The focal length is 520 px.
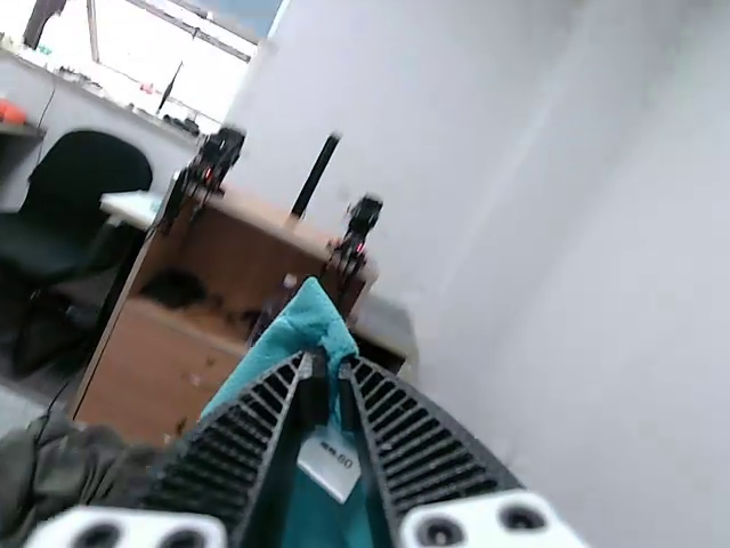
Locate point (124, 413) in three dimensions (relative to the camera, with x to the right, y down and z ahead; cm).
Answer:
(-50.5, 32.3, 116.4)

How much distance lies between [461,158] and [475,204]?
0.15m

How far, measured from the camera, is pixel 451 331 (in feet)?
5.12

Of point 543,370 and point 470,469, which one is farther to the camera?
point 543,370

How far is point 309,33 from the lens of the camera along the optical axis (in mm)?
1642

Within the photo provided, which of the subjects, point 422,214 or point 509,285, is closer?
point 509,285

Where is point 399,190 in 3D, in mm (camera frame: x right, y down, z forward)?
(157, -256, 1684)

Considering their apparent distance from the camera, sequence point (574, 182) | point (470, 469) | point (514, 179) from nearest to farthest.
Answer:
point (470, 469)
point (574, 182)
point (514, 179)

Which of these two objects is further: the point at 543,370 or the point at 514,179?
the point at 514,179

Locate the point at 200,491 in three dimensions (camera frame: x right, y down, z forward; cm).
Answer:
(-2.4, 3.5, 8.3)

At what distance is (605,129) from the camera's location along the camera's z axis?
1331 millimetres

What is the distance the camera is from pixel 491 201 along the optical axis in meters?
1.67

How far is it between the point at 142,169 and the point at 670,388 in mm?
1574

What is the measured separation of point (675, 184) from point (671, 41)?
1.513 feet

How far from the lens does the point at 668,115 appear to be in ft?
3.75

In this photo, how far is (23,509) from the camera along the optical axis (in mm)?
492

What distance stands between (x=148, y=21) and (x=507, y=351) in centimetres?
156.2

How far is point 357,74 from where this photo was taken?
165.1 cm

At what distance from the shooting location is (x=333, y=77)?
1655mm

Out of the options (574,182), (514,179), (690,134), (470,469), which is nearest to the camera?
(470,469)

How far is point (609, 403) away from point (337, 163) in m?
1.08

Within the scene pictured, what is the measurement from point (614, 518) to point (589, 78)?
3.874 feet

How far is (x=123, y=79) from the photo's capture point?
179.7 centimetres
